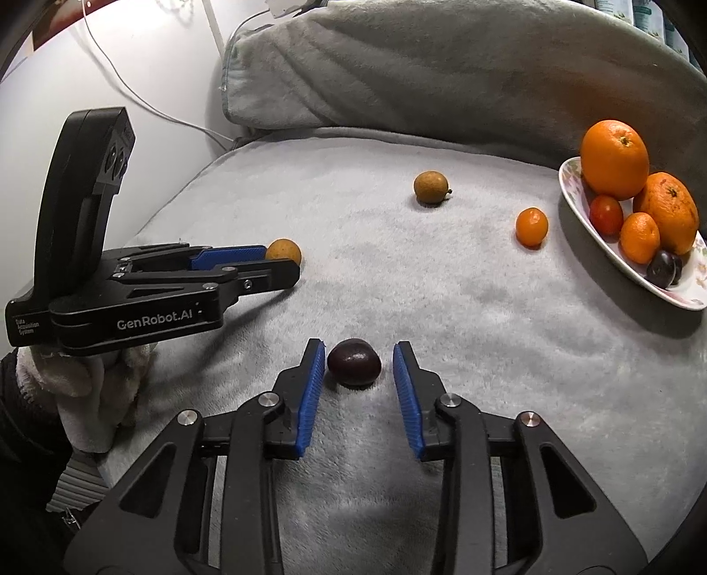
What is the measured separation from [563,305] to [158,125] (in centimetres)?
51.8

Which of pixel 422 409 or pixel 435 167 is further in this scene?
pixel 435 167

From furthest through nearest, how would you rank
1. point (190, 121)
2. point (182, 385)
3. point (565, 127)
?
point (190, 121), point (565, 127), point (182, 385)

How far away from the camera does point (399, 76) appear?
22.5 cm

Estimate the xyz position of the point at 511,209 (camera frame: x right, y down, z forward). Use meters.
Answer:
(0.122, -0.055, 0.183)

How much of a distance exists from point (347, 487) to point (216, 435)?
61 mm

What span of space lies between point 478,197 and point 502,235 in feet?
0.155

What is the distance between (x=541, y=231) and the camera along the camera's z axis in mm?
147

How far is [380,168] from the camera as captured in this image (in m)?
0.255

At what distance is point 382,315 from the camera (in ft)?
0.483

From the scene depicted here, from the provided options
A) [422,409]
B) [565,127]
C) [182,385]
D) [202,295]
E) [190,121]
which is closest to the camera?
[422,409]

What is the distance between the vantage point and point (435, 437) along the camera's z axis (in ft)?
0.217

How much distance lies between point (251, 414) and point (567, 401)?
0.134m

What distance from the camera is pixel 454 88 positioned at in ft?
0.677

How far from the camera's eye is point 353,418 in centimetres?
11.1

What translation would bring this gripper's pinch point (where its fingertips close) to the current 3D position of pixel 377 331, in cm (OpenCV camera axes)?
(1.1, -0.9, 1.2)

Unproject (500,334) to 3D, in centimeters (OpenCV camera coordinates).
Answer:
(7.5, 2.8, 12.4)

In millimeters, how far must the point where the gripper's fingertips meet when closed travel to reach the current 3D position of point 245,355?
67

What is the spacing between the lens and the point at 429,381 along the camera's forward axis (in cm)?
8.9

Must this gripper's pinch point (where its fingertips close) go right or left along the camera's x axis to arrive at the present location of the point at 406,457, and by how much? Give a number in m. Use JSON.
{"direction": "right", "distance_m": 0.020}

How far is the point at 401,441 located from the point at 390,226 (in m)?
0.143

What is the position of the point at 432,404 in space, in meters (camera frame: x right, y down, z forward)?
(0.024, 0.039, 0.077)

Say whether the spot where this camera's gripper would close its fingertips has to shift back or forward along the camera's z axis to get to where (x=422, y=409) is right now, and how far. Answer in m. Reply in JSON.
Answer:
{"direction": "back", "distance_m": 0.054}

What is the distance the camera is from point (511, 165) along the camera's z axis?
0.221 m

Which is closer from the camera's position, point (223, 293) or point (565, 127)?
point (223, 293)

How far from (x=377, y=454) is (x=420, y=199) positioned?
6.88 inches

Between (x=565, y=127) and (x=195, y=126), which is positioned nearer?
(x=565, y=127)
